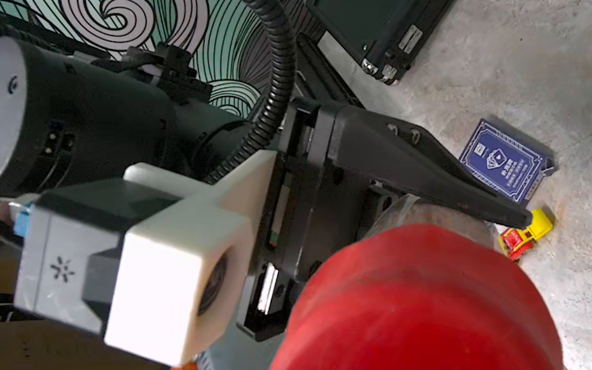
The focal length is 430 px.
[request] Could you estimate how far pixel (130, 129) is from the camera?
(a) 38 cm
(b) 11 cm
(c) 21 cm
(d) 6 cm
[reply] (c) 21 cm
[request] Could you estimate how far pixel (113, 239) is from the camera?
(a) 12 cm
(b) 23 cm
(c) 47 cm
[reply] (a) 12 cm
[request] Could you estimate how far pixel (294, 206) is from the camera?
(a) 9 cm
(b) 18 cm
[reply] (b) 18 cm
